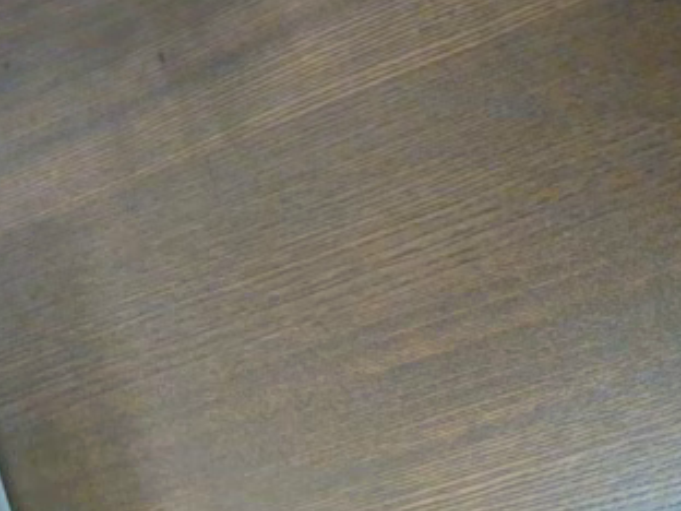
pixel (605, 228) distance to camera (millimeters) = 336
measured depth of pixel (112, 383) (millimeters) = 385
real distance pixel (660, 376) to pixel (14, 306) (millimeters) = 341
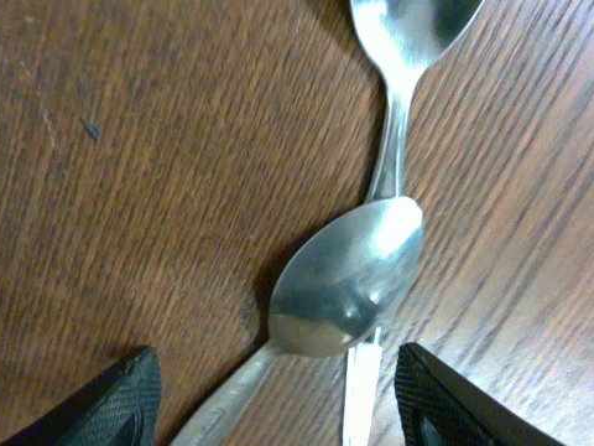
pixel (344, 62) distance to camera (millimeters) = 84
measured depth of pixel (258, 348) (millimeters) = 103
real distance pixel (404, 71) to pixel (574, 248) (millimeters) = 63
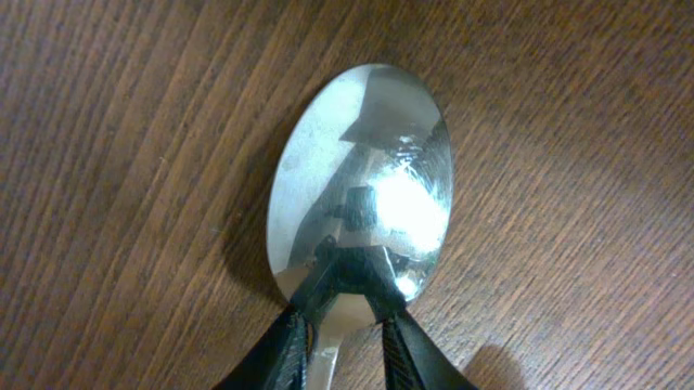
pixel (154, 93) distance to camera (millimeters) = 92
measured depth of pixel (222, 88) (millimeters) = 90
real distance pixel (222, 88) to pixel (640, 271) (millimeters) = 121
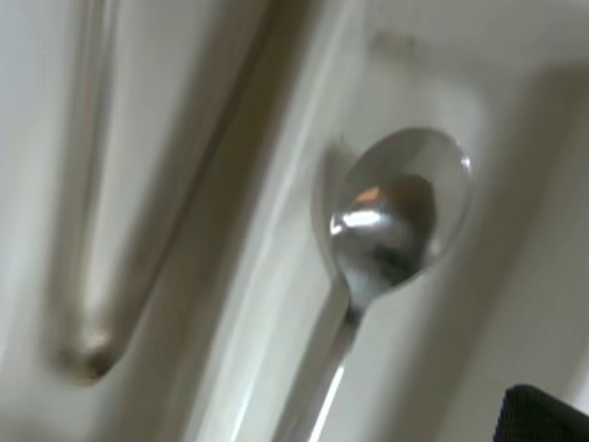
pixel (177, 146) distance to camera (millimeters) = 209
measured depth of pixel (360, 42) (millimeters) = 196
real distance pixel (323, 218) to pixel (305, 369) (millimeters) = 60
